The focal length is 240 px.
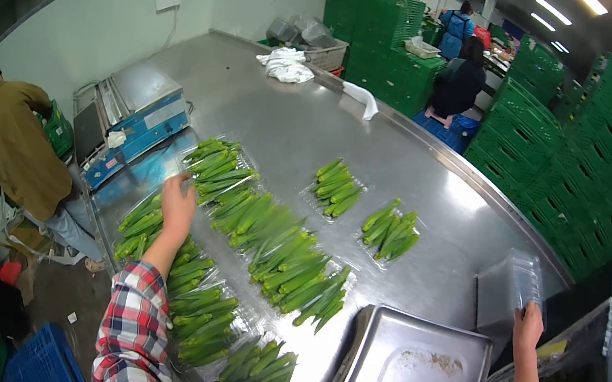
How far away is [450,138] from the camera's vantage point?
2.00 meters

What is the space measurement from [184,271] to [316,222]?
34.1 centimetres

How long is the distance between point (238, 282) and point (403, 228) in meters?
0.42

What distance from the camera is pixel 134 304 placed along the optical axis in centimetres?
23.3

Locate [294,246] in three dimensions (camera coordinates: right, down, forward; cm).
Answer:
(-2.3, 11.4, 49.6)

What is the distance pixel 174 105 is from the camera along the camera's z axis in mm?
660

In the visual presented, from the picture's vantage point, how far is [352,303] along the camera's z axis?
49.5 centimetres

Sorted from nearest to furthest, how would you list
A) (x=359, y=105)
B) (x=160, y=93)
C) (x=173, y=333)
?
(x=173, y=333)
(x=160, y=93)
(x=359, y=105)

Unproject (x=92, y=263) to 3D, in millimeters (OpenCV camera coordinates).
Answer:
(-1303, 441, 1008)

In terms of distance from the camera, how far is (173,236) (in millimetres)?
349

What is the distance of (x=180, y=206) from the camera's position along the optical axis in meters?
0.38

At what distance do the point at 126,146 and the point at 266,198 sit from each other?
1.587ft

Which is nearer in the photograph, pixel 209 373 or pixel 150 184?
pixel 209 373

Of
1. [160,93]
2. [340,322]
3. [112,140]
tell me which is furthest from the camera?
[160,93]

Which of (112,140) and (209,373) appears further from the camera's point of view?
(112,140)

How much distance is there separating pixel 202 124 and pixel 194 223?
1.392 ft

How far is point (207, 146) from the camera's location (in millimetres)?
674

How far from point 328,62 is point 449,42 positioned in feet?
4.51

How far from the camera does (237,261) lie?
50.8cm

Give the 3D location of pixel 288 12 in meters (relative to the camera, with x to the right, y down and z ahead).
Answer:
(-0.128, -1.487, 1.629)

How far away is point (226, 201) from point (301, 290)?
273 mm

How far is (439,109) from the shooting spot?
1.94m

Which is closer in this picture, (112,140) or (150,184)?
(112,140)
